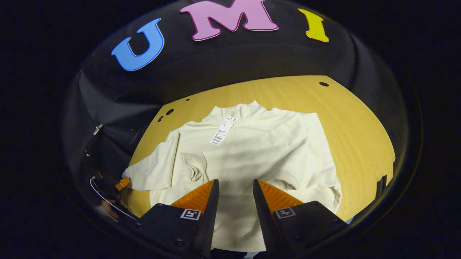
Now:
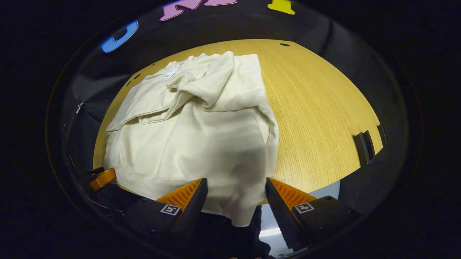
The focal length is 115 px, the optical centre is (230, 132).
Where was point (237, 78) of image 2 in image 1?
[309, 151]
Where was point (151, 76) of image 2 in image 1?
[196, 124]
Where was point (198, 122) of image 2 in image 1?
hidden
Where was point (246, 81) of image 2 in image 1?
[317, 156]
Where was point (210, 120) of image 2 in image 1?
hidden
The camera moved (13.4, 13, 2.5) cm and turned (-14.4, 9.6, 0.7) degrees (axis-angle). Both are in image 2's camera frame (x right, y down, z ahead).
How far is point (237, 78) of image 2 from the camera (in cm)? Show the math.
Same point in image 1: (309, 151)
Lens distortion: too large to triangulate
Estimated depth: about 23.9 cm
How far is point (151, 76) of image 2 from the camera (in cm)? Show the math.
Same point in image 1: (196, 124)
Lens distortion: too large to triangulate
Estimated depth: about 32.5 cm
